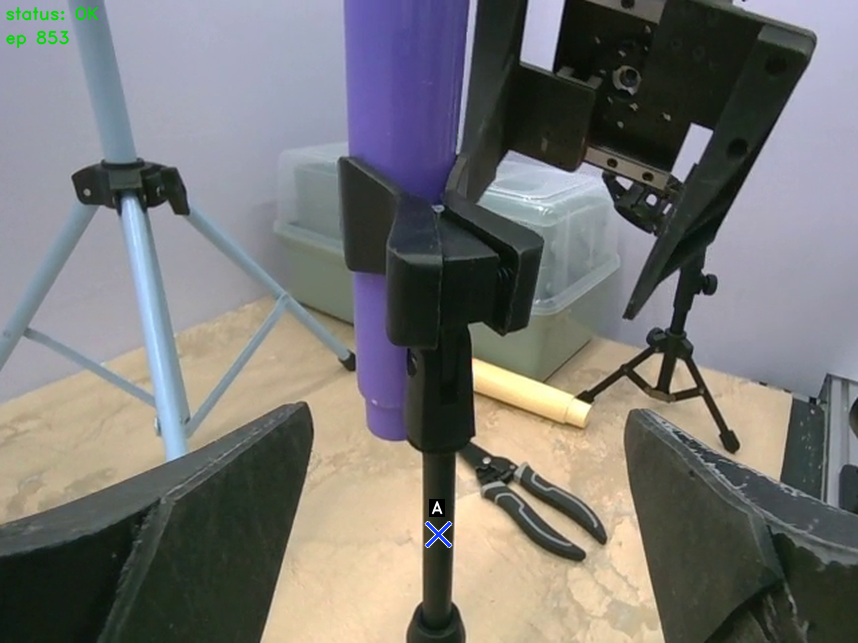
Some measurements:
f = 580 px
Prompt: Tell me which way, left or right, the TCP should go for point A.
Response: Easy: left.

